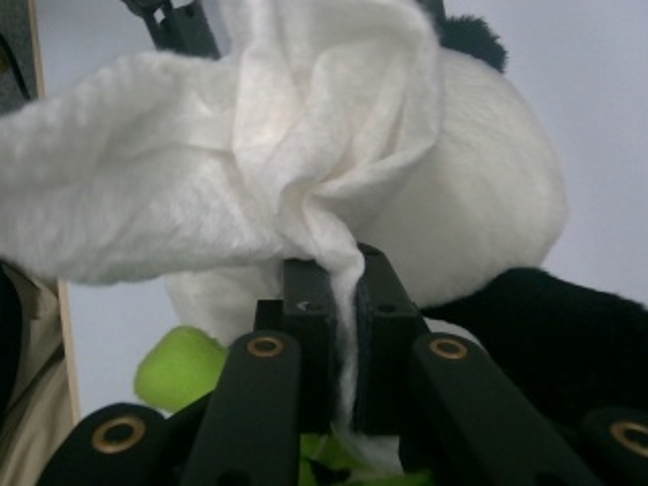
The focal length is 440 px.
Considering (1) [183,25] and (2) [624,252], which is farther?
(2) [624,252]

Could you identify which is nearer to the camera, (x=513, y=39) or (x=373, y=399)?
(x=373, y=399)

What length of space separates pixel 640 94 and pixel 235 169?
259mm

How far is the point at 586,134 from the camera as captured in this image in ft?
0.815

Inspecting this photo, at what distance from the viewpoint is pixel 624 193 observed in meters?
0.238

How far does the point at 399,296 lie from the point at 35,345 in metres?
0.337

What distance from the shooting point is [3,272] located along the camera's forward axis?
1.020 feet

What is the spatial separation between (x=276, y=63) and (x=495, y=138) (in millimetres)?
50

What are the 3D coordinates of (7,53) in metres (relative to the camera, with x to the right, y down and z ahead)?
(-0.803, -0.481, 1.043)

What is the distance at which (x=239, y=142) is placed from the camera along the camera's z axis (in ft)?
0.321

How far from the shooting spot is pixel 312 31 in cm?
9.6

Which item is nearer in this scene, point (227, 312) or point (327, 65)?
point (327, 65)

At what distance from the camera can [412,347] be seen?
7.1 cm

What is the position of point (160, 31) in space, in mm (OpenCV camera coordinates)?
(-49, -63, 127)

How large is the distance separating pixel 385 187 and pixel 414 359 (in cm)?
3.9

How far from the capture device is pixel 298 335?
7.7cm

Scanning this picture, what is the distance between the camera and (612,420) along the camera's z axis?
5.9 centimetres

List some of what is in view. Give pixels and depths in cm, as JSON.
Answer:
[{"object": "wipe", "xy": [193, 173], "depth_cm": 9.7}]
